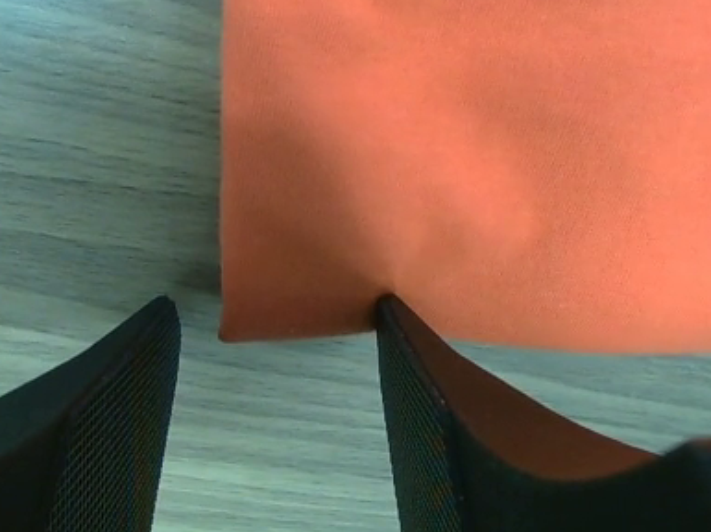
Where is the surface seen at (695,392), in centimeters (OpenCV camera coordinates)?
(8.4, 3.1, 18.7)

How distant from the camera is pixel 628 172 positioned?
13.7cm

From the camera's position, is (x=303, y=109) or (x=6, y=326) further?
(x=6, y=326)

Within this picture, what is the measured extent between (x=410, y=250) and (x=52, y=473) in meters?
0.09

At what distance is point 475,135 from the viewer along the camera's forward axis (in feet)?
0.42

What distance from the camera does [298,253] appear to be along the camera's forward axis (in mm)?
139

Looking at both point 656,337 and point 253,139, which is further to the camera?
point 656,337

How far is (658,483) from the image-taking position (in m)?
0.04

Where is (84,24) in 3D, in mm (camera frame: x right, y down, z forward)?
(-44, -39, 113)

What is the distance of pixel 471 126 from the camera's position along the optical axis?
128 millimetres

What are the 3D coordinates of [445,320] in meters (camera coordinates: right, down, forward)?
(0.019, 0.011, 0.155)

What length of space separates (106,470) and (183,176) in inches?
2.66

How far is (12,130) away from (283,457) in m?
0.10

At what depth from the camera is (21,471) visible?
0.06m

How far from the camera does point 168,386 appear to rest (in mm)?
110

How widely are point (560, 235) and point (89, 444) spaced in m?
0.10

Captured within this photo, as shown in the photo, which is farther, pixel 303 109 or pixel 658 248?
pixel 658 248

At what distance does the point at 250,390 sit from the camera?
168 mm

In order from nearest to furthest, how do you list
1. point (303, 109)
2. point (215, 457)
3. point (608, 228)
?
1. point (303, 109)
2. point (608, 228)
3. point (215, 457)

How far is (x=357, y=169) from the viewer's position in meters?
0.13

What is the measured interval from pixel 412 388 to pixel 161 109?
66mm

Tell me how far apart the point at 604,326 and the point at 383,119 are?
0.234 feet

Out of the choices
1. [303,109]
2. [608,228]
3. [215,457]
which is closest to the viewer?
[303,109]
